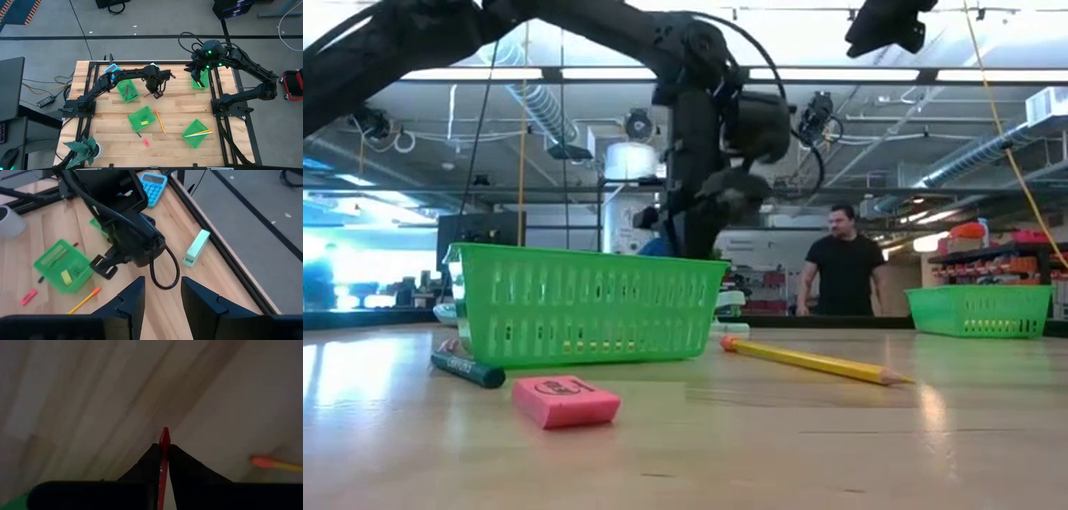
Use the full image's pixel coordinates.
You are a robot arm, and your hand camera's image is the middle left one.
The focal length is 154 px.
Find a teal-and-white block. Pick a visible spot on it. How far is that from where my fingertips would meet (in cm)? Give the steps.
Where the fingertips would meet: pixel (164, 282), depth ≈ 10.9 cm
Teal-and-white block: pixel (196, 248), depth ≈ 42.8 cm
Ahead = object depth - fingertip depth = 42.8 - 10.9 = 31.9 cm
Right of the fingertips ≈ 12.1 cm
Down from the fingertips ≈ -4.0 cm
Distance = √(ahead² + right² + down²) = √(31.9² + 12.1² + (-4.0)²) = 34.4 cm
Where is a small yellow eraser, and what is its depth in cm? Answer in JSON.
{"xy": [65, 278], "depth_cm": 46.9}
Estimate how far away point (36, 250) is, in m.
0.54
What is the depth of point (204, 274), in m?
0.44
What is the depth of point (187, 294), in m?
0.09
